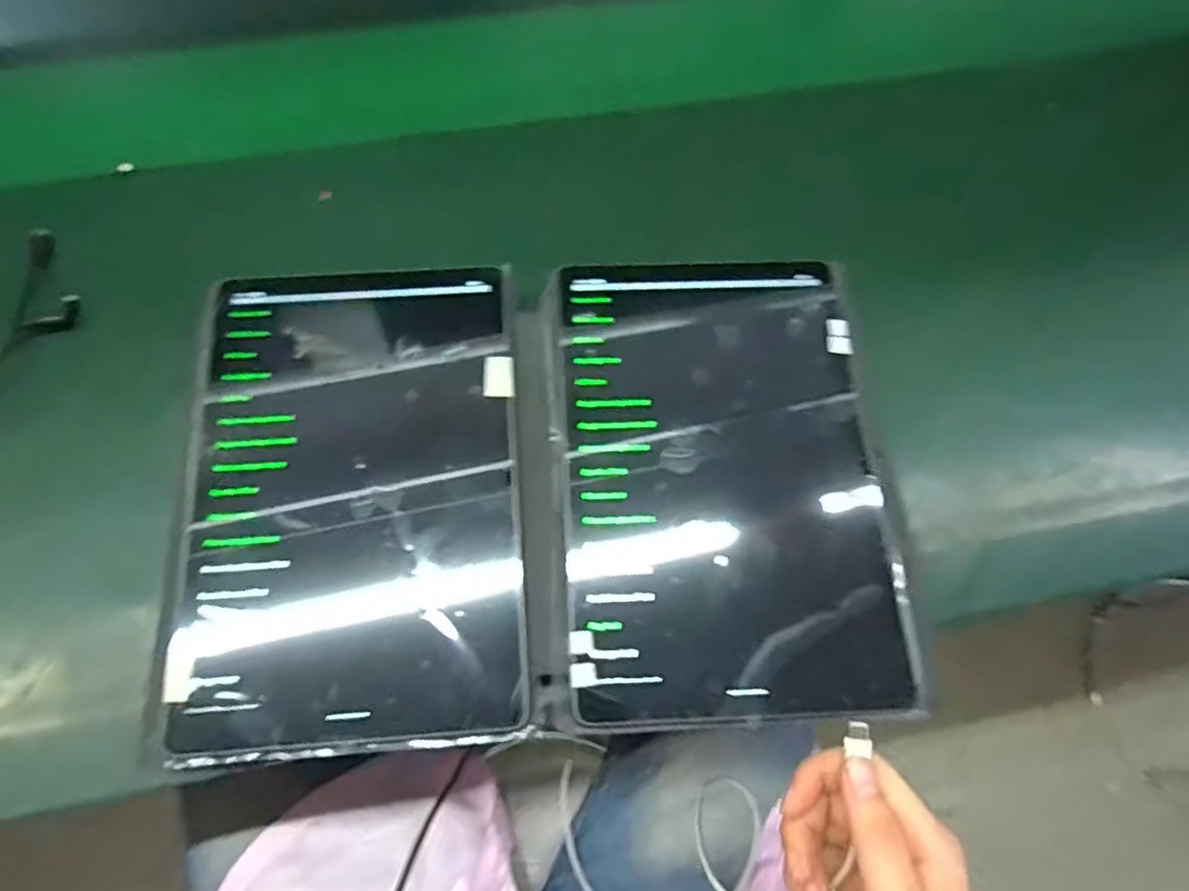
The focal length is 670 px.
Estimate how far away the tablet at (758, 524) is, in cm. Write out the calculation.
Endpoints: (730, 263), (730, 724)
Physical size ≈ 25.0 cm
Apparent size = 724 − 263 = 461 px
Distance = focal length × physical size ÷ apparent size = 670 × 25.0 ÷ 461 = 36.3 cm
